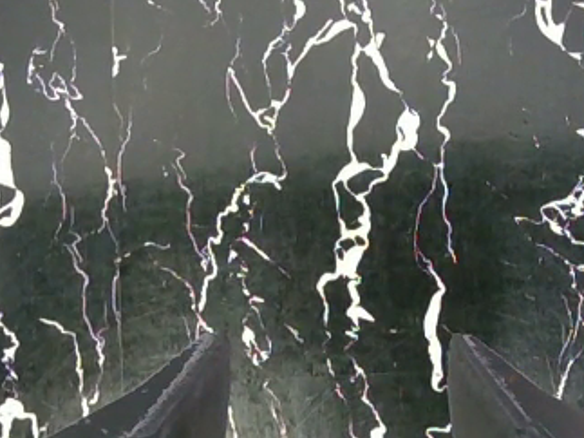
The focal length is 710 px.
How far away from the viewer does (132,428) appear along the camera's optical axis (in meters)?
0.097

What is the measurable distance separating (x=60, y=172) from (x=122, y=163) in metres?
0.035

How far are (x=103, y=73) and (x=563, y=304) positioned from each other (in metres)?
0.266

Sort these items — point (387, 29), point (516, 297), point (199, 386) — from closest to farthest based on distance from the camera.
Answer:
point (199, 386)
point (516, 297)
point (387, 29)

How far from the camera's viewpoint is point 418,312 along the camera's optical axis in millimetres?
344

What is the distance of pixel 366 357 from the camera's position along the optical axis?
0.346 m

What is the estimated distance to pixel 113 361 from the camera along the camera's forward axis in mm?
370

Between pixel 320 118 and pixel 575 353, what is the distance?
0.563 ft

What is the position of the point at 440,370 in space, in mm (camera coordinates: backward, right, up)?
(-339, 72, -74)

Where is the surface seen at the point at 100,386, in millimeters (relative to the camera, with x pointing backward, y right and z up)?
(-370, -99, -87)

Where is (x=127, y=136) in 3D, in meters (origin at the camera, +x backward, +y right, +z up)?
(-0.384, -0.086, 0.043)

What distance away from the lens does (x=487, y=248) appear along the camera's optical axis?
1.121 ft

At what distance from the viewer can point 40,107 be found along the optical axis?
39.5 centimetres

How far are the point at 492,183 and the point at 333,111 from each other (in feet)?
0.289

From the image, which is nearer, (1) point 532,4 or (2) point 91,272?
(1) point 532,4

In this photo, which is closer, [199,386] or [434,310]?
[199,386]

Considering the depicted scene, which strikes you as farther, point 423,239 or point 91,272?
point 91,272

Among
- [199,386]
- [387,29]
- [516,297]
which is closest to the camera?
[199,386]

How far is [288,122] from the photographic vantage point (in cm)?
36.9

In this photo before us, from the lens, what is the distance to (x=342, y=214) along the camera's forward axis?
1.172ft

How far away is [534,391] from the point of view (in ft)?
0.350

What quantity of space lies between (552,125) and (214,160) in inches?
6.75

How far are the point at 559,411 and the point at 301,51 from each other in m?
0.300
